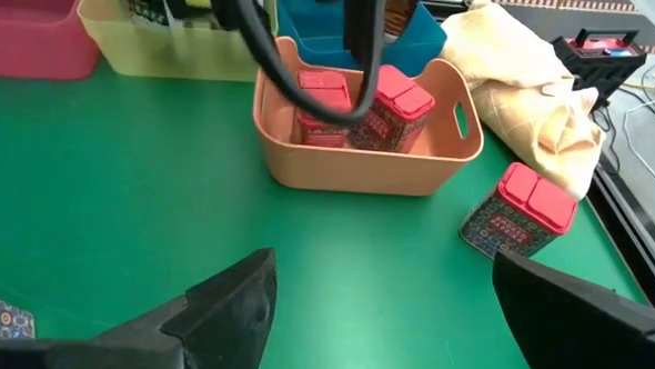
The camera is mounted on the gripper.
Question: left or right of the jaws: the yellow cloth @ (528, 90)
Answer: right

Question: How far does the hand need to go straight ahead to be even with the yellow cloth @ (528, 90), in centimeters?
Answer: 36.1 cm

